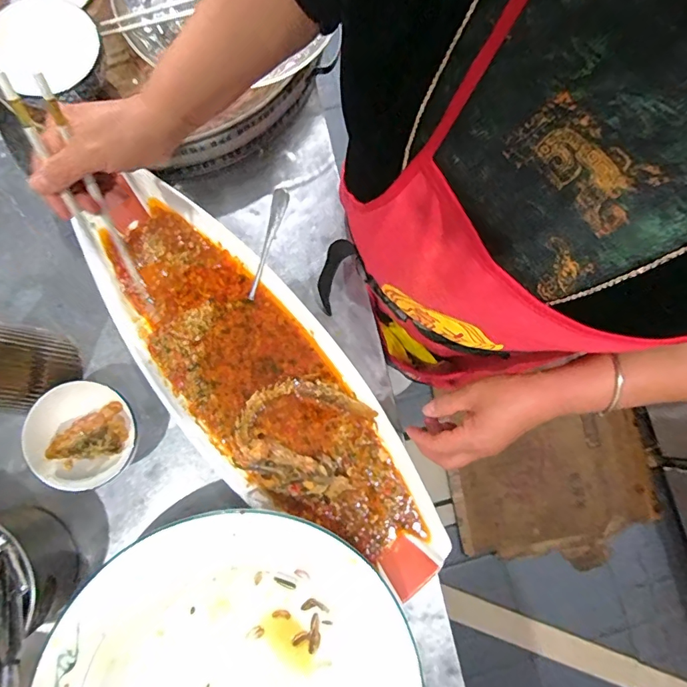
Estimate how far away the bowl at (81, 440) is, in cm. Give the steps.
Edges: (20, 436), (136, 436)
Physical size ≈ 14.0 cm
Size in the image = 136 − 20 = 116 px
Focal length ≈ 450 px
Distance from the camera = focal length × physical size / size in the image = 450 × 14.0 / 116 = 54.3 cm
